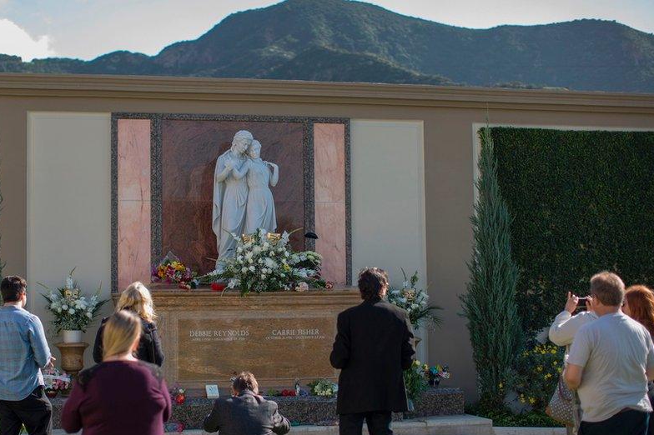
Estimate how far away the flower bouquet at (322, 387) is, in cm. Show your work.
Edges: (308, 386), (337, 389)
Actual size ≈ 35.9 cm
Size in the image = √((337 - 308)² + (389 - 386)²) = 29 px
Focal length ≈ 910 px
Distance from the camera = focal length · actual size / size in the image = 910 · 35.9 / 29 = 1126.5 cm
